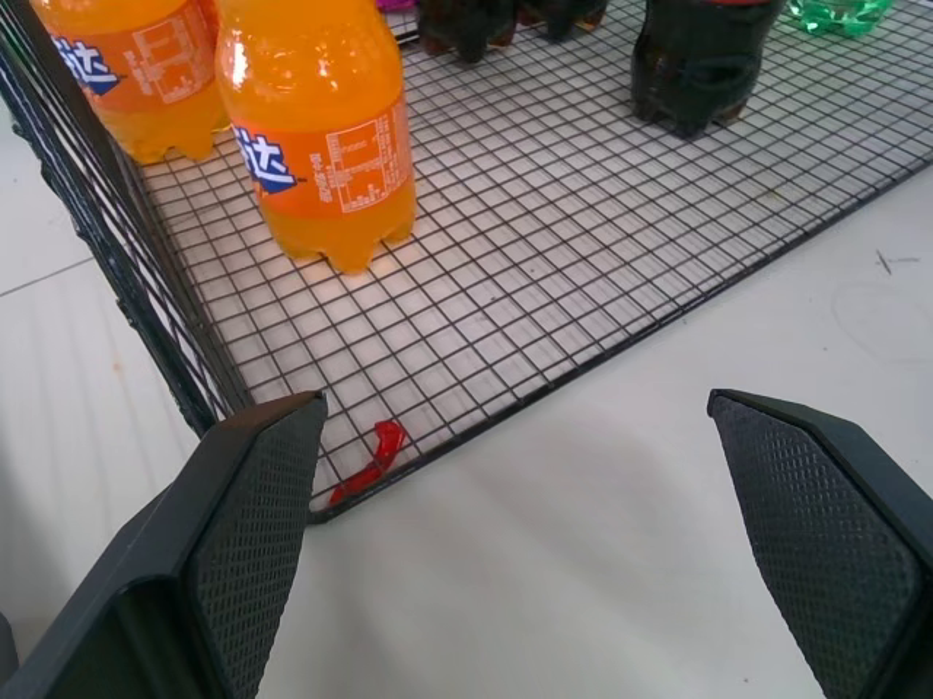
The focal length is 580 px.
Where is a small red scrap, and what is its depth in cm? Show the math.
Pixel: (389, 433)
Edges: (351, 496), (397, 423)
Size in the image = sqrt((397 - 351)^2 + (496 - 423)^2) = 86 px
Real size ≈ 2.8 cm
Depth = focal length * real size / size in the image = 580 * 2.8 / 86 = 18.9 cm
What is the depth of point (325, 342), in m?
0.218
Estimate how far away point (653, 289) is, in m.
0.227
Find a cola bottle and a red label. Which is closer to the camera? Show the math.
Cola bottle: at (697, 50), depth ≈ 25.1 cm
Red label: at (325, 174), depth ≈ 19.7 cm
Comparison: 19.7 < 25.1
Closer: red label
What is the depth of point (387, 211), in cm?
22.1
